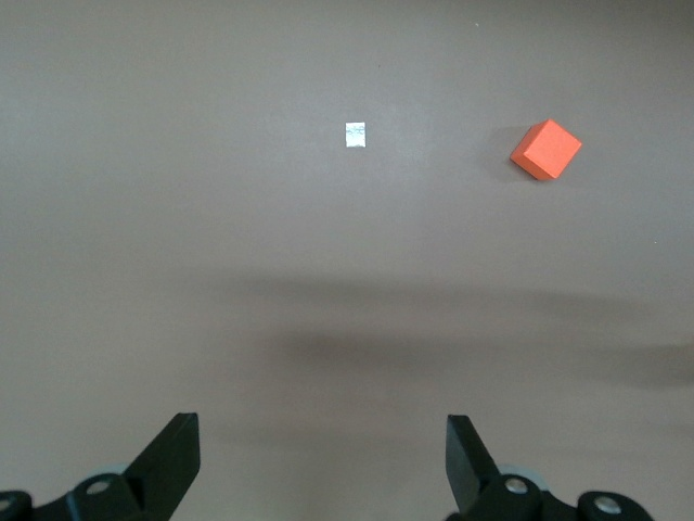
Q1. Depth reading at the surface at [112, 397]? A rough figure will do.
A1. 60 cm.

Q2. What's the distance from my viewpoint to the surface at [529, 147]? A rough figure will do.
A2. 48 cm.

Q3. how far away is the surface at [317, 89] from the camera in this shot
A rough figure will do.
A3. 52 cm.

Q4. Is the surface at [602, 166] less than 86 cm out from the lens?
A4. Yes.

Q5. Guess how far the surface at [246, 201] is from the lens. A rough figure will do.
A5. 54 cm.

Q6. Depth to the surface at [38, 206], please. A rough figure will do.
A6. 55 cm.

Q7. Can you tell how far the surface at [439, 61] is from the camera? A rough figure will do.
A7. 51 cm.

